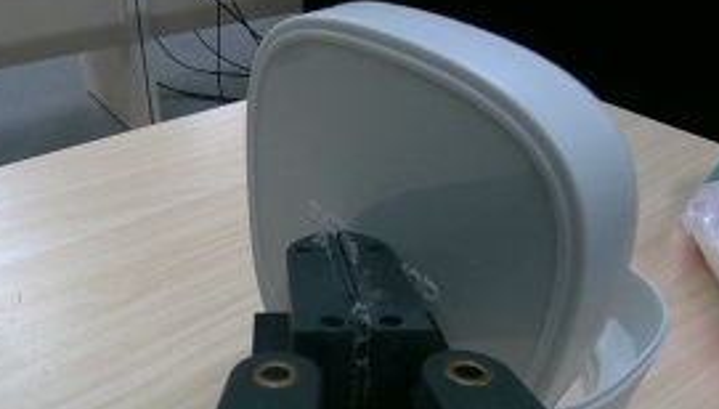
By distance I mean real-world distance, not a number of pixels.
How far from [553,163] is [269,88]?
6.6 cm

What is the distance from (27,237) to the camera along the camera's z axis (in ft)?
1.040

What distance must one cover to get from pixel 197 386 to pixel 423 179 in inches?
7.42

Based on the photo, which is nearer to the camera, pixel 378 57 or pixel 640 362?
pixel 378 57

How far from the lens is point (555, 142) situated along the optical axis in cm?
8.0

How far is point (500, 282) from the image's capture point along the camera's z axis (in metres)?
0.092

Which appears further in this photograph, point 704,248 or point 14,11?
point 14,11

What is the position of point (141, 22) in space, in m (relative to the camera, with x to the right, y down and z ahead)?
(-0.579, -0.484, 1.501)

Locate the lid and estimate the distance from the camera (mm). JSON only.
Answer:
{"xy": [444, 147], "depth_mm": 90}

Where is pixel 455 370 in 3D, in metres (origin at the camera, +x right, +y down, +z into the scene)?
(0.012, 0.022, 0.076)

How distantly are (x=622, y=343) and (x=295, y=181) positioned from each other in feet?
0.310

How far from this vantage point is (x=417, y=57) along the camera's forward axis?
0.285 ft

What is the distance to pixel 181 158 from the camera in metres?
0.410

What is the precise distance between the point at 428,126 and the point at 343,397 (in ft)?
0.139

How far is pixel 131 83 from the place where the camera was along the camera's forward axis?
160.3cm

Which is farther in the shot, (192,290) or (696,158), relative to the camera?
(696,158)

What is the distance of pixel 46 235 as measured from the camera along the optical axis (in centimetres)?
32.2

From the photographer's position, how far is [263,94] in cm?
12.8
